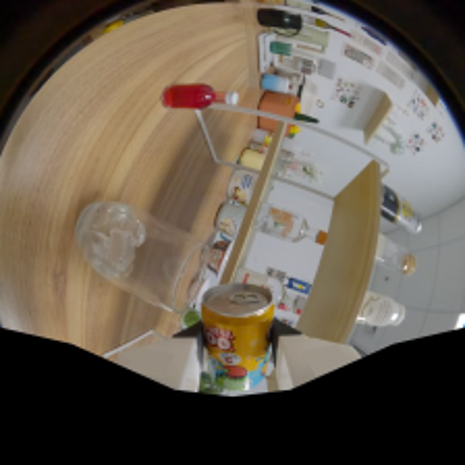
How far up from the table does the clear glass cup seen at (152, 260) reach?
13.5cm

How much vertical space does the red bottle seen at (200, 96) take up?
9.5cm

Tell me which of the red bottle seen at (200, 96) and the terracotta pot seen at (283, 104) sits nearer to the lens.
The red bottle

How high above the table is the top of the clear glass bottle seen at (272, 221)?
24.5cm

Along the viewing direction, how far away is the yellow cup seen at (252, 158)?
63.8cm

